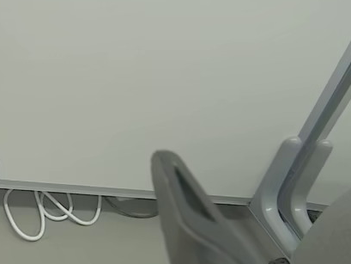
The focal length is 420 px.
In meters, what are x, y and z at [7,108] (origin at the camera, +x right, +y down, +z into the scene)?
(-0.271, -0.038, 0.642)

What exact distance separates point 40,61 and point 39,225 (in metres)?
0.322

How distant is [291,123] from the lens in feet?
2.826

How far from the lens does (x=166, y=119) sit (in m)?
0.757

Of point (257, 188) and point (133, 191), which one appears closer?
point (133, 191)

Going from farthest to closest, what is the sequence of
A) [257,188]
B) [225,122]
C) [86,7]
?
[257,188] > [225,122] > [86,7]

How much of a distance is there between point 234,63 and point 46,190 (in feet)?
1.330

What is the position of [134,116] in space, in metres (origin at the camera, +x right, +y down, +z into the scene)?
(-0.073, -0.027, 0.732)

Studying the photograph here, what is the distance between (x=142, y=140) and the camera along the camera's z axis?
2.509 ft

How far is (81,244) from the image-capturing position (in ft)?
2.499

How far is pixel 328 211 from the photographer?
0.695 meters

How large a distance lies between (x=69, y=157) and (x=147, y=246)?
0.788 feet

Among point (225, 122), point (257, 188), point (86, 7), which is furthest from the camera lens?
point (257, 188)

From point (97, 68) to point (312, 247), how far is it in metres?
0.432

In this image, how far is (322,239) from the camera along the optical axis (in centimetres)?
67.9

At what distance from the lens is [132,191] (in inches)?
32.62

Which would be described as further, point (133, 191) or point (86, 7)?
point (133, 191)

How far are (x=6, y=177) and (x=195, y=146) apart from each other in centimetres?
35.7

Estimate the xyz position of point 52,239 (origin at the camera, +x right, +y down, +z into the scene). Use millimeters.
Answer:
(-225, 199, 746)

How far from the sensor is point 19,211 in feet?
2.521

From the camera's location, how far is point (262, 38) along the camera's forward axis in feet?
2.399

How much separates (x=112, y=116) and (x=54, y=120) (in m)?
0.099
